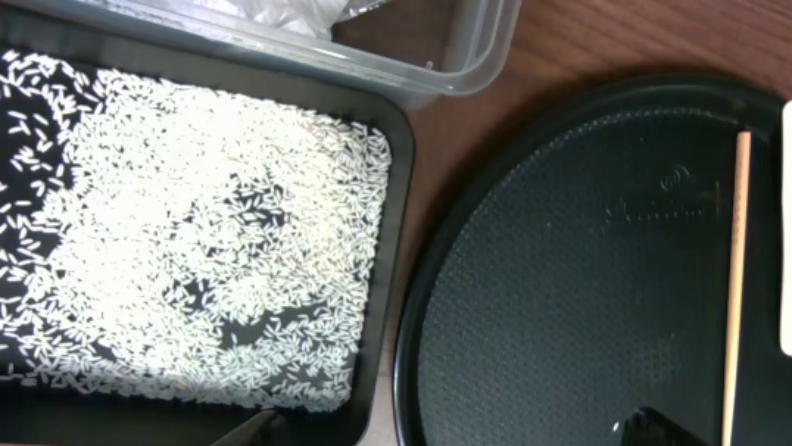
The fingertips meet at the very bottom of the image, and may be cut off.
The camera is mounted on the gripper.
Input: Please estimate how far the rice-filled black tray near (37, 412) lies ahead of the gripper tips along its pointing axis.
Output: Around 4.3 in
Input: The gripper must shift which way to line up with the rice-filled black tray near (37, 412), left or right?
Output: Left
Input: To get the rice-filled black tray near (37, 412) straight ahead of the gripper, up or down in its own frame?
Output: Down
